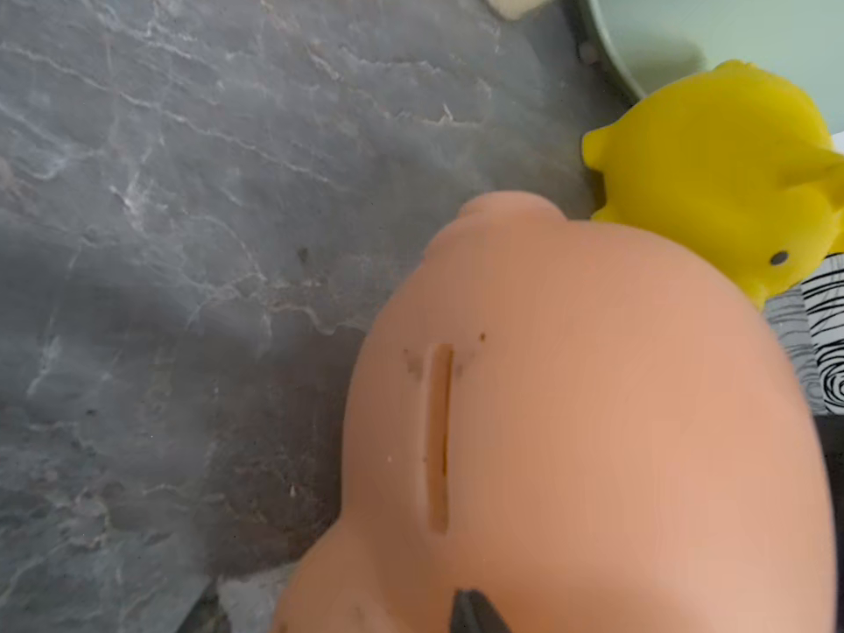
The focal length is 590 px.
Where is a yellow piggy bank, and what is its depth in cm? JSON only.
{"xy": [720, 165], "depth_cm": 27.1}
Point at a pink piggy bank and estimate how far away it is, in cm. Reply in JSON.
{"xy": [586, 457], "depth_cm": 9.9}
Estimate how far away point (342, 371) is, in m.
0.174
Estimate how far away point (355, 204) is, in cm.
19.3
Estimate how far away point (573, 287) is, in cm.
11.1
